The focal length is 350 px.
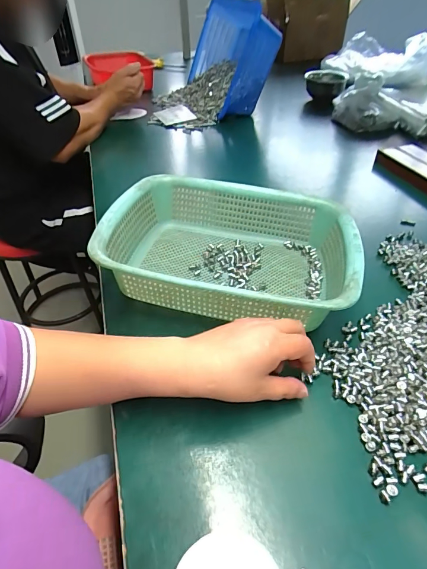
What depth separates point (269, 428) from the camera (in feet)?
1.044

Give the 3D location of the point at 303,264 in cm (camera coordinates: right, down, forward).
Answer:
(12.5, -2.8, 49.0)

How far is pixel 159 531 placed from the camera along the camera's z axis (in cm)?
26.3

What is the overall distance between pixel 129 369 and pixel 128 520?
0.367 ft

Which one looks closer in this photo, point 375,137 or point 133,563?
point 133,563

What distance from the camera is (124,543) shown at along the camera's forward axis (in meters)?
0.261

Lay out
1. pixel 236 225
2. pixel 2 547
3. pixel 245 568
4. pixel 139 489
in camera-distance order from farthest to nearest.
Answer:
pixel 236 225, pixel 139 489, pixel 245 568, pixel 2 547

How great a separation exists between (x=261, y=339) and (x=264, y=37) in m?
0.852

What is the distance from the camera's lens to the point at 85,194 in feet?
2.985

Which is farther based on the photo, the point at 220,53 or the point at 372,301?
the point at 220,53

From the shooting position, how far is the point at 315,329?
40.2cm

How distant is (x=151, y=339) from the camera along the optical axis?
1.054 feet

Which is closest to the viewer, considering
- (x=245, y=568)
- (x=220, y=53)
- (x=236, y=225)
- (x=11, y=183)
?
(x=245, y=568)

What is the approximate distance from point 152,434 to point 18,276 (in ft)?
4.217

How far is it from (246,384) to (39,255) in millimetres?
963

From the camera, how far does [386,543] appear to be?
26.1 cm

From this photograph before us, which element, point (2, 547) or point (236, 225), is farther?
point (236, 225)

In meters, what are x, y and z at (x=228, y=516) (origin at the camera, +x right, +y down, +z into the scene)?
(0.012, 0.178, 0.270)

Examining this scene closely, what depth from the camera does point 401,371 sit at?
35.1cm

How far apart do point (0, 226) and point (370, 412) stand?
0.992m

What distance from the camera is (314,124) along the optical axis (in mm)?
1027

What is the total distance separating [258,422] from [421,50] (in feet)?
4.426

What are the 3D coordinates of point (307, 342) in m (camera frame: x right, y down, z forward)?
(0.086, 0.053, 0.321)
